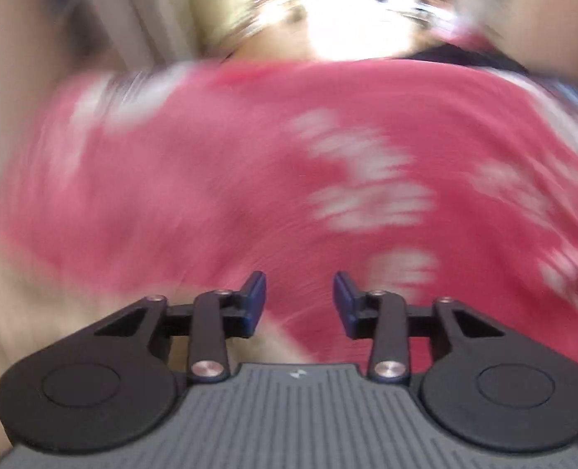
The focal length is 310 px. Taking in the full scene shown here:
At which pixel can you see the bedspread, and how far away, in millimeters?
[251, 166], 280 millimeters

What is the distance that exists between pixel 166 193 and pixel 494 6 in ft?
5.227

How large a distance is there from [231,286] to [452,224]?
170mm

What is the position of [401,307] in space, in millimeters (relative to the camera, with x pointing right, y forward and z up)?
(35, 90, -23)

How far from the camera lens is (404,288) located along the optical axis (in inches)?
7.56

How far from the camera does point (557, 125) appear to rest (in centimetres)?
24.2

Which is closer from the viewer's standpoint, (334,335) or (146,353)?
(146,353)

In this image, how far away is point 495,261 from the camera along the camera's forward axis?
0.606 feet

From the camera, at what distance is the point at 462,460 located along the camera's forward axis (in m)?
0.034

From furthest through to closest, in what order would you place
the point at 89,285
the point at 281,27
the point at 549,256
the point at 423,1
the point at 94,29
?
the point at 281,27 → the point at 423,1 → the point at 94,29 → the point at 89,285 → the point at 549,256

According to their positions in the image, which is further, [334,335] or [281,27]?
[281,27]

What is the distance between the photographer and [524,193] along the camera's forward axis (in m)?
0.207

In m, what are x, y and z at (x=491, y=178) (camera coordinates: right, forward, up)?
(0.174, 0.222, 0.047)

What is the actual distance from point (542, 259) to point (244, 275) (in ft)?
0.747

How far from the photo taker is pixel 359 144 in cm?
26.9

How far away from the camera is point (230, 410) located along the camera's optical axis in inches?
1.94

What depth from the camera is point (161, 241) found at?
0.839 feet

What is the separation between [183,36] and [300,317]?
4.556 feet
